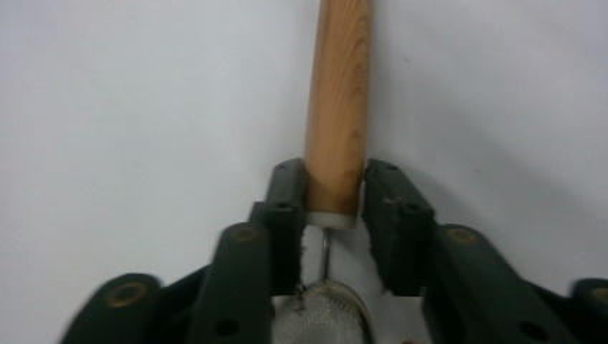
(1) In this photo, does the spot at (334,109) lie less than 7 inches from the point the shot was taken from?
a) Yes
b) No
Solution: a)
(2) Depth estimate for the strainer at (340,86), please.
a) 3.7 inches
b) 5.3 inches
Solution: a)
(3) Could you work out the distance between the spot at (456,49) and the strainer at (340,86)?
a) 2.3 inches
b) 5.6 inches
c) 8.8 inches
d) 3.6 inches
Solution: a)
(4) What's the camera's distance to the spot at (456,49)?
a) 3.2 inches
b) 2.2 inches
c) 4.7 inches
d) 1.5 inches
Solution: c)
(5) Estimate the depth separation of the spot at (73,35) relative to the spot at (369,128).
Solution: 1.1 inches
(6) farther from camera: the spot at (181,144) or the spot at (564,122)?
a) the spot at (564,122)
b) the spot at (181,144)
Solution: b)
